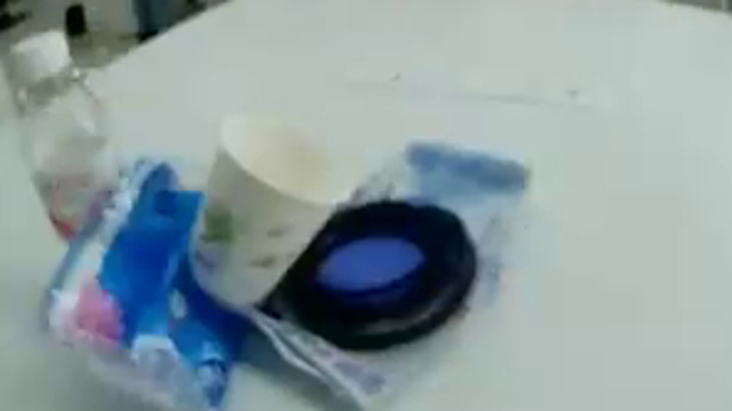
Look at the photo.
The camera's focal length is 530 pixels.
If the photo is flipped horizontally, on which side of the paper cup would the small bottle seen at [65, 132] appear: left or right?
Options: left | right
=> right
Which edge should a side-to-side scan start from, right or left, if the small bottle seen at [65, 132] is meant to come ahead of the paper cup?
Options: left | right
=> left
